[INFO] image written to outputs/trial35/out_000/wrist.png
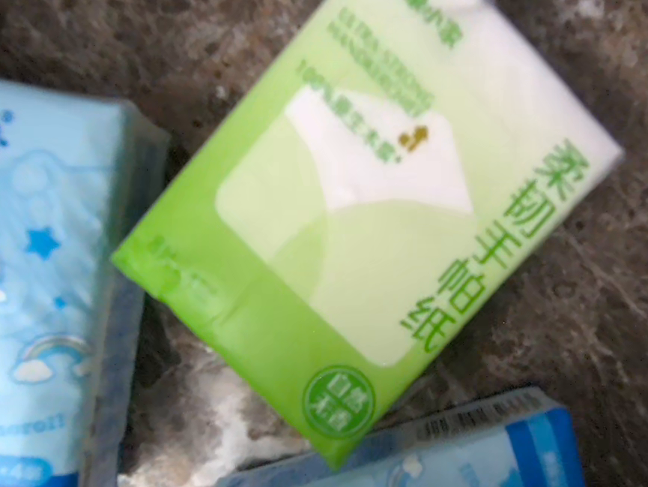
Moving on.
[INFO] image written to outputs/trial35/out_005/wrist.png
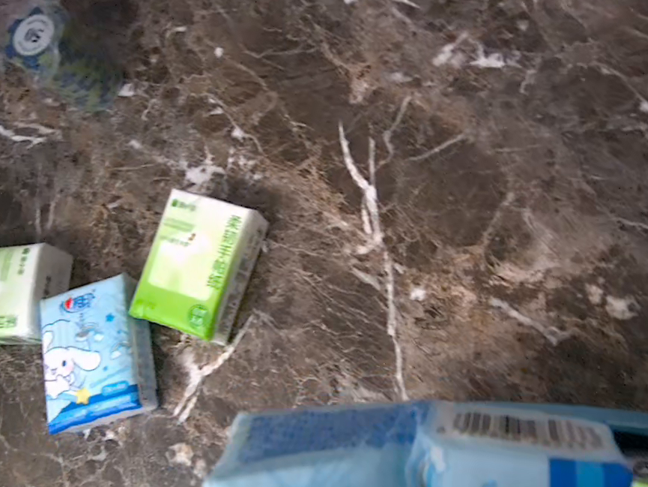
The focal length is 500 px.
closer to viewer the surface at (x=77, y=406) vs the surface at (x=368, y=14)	The surface at (x=77, y=406).
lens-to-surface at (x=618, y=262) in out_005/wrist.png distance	24.9cm.
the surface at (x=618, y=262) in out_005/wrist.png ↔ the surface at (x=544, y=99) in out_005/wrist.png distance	10.0cm.
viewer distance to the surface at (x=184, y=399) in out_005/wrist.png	30.7cm.
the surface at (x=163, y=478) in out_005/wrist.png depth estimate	29.8cm.
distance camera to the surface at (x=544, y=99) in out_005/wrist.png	28.7cm.
